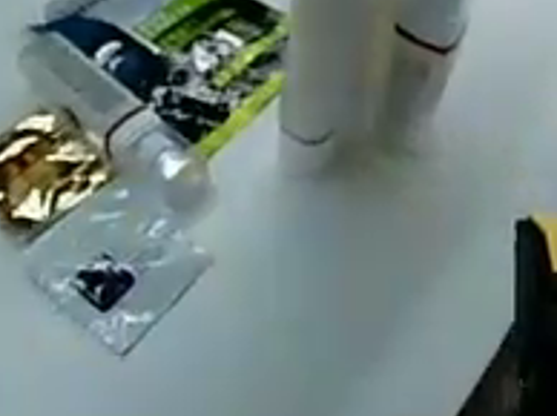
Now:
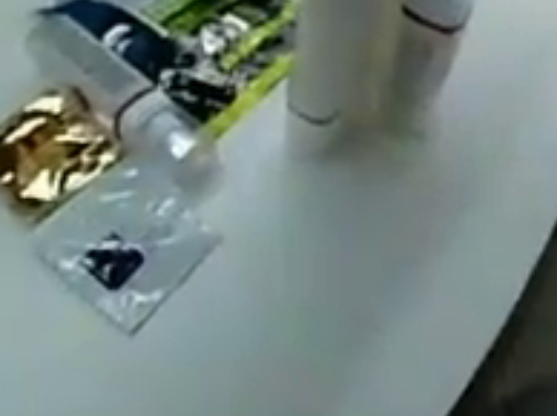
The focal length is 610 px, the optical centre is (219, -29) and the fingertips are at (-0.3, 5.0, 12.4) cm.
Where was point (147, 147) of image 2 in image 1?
[138, 168]
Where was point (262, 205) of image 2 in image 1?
[255, 224]
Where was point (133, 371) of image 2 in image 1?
[125, 391]
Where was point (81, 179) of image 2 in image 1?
[72, 199]
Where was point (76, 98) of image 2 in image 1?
[66, 117]
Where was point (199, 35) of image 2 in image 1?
[191, 52]
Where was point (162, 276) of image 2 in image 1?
[153, 298]
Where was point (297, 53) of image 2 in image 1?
[288, 72]
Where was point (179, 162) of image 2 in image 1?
[170, 182]
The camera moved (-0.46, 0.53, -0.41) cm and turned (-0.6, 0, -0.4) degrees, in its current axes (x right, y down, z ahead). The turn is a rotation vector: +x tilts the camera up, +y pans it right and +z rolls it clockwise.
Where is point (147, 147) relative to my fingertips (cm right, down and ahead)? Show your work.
In image 1: (138, 168)
Lens distortion: too large to triangulate
Estimated depth ≈ 28.1 cm
Right of the camera ≈ -3.4 cm
Down from the camera ≈ 8.4 cm
From the fingertips = (right, down, depth) - fingertips = (-3.4, 8.4, 28.1) - (-0.3, 5.0, 12.4) = (-3.1, 3.4, 15.7) cm
Is that point where the fingertips would close? no
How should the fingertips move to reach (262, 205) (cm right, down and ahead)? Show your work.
In image 1: (255, 224)
Lens distortion: too large to triangulate
Estimated depth ≈ 27.2 cm
Right of the camera ≈ 2.0 cm
Down from the camera ≈ 11.0 cm
From the fingertips = (right, down, depth) - fingertips = (2.0, 11.0, 27.2) - (-0.3, 5.0, 12.4) = (2.3, 6.0, 14.8) cm
Is that point where the fingertips would close? no
